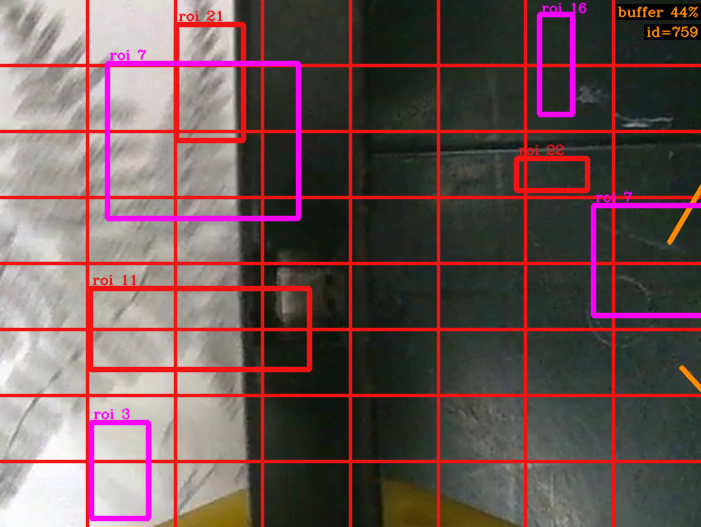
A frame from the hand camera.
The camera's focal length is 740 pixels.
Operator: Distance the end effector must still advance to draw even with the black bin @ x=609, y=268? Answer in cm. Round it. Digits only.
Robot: 5
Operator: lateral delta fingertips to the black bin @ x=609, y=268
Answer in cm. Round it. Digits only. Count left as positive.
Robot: -5
